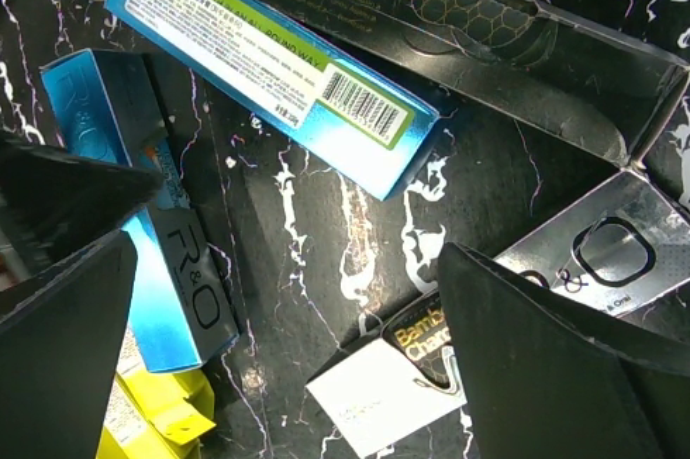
### Suppose the right side of the image were blacked out. Would the part of the black carton at (586, 83) be hidden?
A. no B. yes
B. yes

### If one sentence says the black carton at (586, 83) is not left of centre and another says the black carton at (586, 83) is not right of centre, which sentence is wrong, the second or the first?
A. the second B. the first
A. the second

